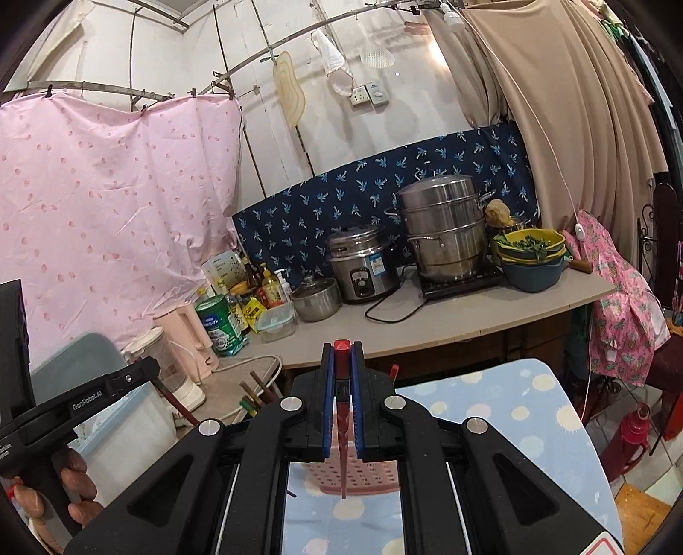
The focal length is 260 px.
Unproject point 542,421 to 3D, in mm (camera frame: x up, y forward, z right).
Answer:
(-228, 308, 338)

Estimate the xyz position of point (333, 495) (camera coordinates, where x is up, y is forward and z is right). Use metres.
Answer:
(-0.344, 0.335, -0.016)

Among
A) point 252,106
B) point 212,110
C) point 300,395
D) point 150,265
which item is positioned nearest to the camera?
point 300,395

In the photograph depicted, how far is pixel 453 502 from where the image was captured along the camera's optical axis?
0.128 ft

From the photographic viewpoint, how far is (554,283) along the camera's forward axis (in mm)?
617

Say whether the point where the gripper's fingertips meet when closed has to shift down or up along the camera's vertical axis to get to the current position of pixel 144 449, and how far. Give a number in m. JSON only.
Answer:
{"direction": "down", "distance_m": 0.277}

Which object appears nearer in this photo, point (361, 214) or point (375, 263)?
point (375, 263)

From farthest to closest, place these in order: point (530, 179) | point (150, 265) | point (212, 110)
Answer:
point (212, 110), point (530, 179), point (150, 265)

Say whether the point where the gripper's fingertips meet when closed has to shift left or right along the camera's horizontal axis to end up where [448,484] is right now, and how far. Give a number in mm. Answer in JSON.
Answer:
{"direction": "right", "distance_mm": 22}

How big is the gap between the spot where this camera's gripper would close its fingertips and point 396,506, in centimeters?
33.7

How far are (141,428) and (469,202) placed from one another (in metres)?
0.991

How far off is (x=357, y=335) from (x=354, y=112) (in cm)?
101.3

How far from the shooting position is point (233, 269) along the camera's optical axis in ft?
4.013

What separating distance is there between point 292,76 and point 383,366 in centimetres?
115.0

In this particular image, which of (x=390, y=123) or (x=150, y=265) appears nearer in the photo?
(x=150, y=265)

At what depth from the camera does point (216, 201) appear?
1077 mm

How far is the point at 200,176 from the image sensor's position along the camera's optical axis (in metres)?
0.978

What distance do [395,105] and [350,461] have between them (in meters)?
1.319

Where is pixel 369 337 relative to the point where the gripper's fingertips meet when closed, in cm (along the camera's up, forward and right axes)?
(-10.8, 61.6, 7.3)

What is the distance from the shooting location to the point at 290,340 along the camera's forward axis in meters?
0.882

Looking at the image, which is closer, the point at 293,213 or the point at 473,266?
the point at 473,266

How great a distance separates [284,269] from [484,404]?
1.092 m

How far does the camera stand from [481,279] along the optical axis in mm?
758

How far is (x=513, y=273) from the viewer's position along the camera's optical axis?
2.201 feet

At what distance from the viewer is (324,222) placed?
1179 millimetres

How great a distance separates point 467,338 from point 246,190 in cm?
125.5

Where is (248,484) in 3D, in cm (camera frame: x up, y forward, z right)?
(-4.4, 4.4, -2.1)
